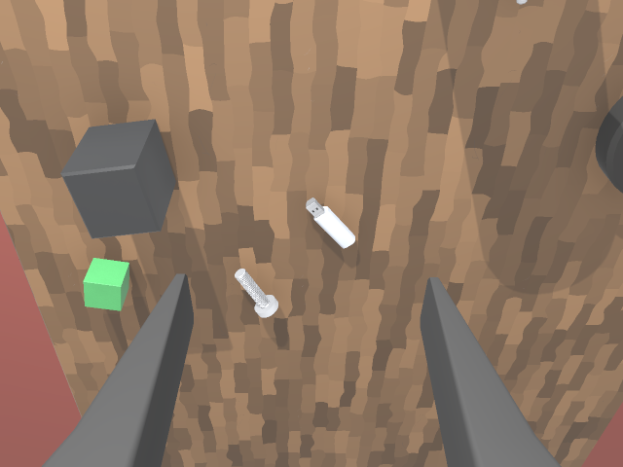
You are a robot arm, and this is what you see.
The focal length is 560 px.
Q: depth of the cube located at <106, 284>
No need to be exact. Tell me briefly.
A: Depth: 41 cm.
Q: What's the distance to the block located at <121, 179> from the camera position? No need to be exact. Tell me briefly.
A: 32 cm or so.
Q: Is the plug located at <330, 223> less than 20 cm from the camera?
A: no
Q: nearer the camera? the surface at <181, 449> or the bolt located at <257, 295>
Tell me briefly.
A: The bolt located at <257, 295>.
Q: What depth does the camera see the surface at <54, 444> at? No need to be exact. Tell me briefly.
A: Roughly 214 cm from the viewpoint.
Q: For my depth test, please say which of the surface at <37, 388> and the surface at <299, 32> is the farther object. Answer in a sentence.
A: That would be the surface at <37, 388>.
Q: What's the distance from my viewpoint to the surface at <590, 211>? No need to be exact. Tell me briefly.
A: Around 41 cm.
